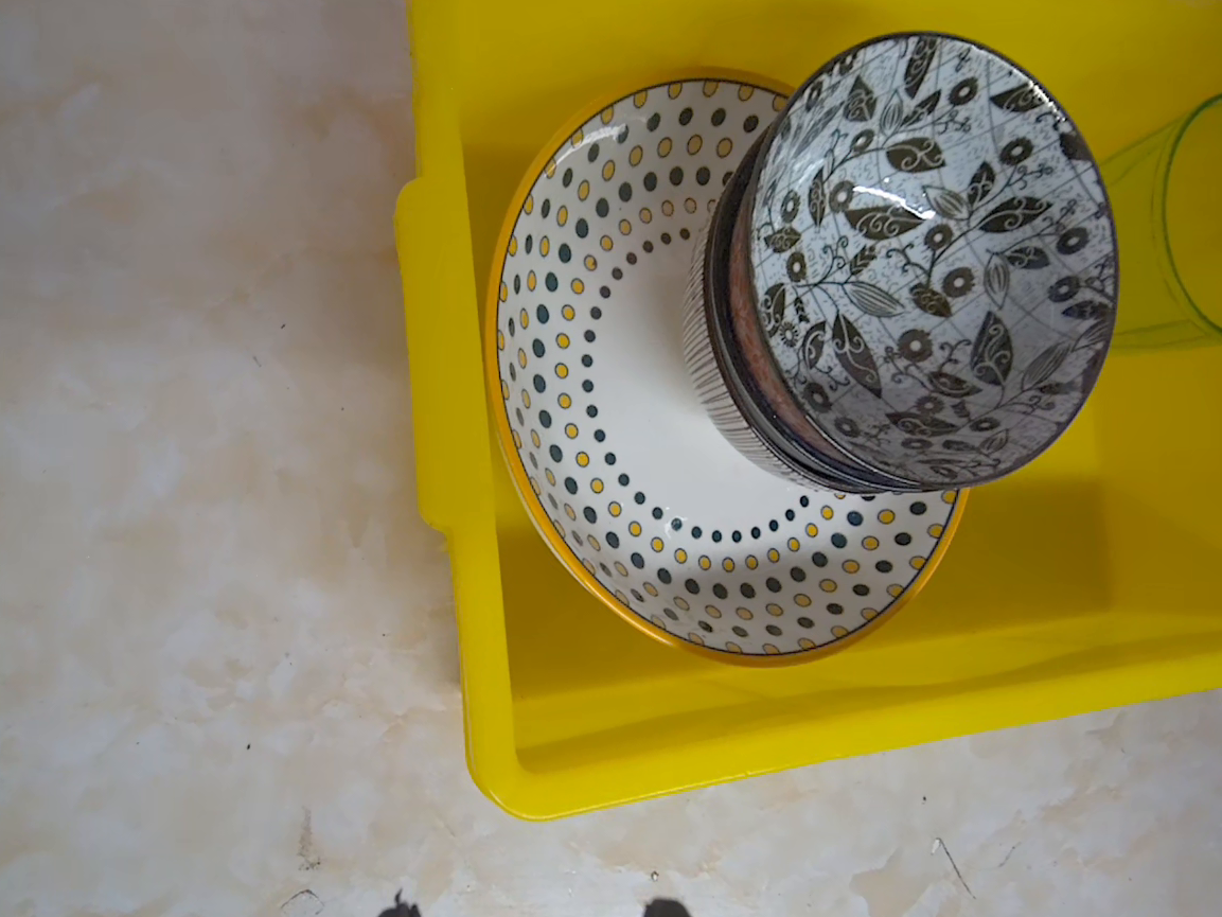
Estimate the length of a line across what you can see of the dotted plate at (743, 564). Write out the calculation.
Physical span ≈ 19.3 cm
Edge pixels: (577, 128), (812, 656)
Span in the image = √((812 - 577)² + (656 - 128)²) = 578 px
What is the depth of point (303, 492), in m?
0.277
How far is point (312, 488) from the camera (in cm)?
27.8
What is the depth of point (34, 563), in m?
0.254
